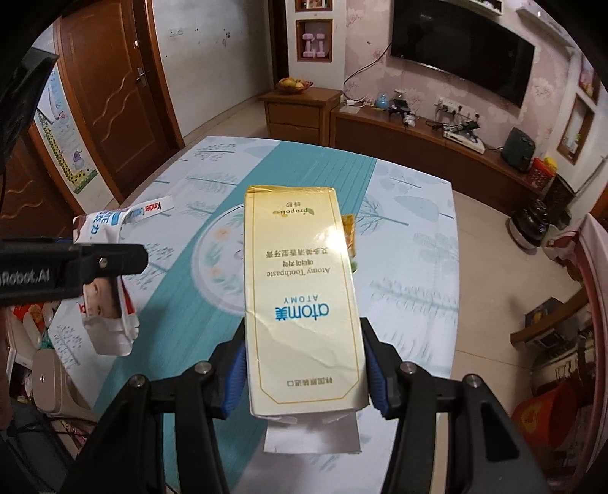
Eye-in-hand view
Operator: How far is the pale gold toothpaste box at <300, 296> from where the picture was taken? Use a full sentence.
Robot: The range from the camera to the pale gold toothpaste box at <300, 296> is 0.10 m.
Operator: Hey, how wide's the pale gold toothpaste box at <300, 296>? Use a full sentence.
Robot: Side to side, the width of the pale gold toothpaste box at <300, 296> is about 0.05 m.
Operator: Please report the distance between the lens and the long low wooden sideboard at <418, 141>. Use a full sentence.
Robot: The depth of the long low wooden sideboard at <418, 141> is 1.23 m.
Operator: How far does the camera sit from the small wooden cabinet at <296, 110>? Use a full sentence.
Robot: Looking through the camera, the small wooden cabinet at <296, 110> is about 1.30 m away.
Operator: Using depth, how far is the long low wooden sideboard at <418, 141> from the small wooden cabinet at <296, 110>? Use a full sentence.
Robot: In the real scene, the long low wooden sideboard at <418, 141> and the small wooden cabinet at <296, 110> are separated by 0.82 m, point to point.
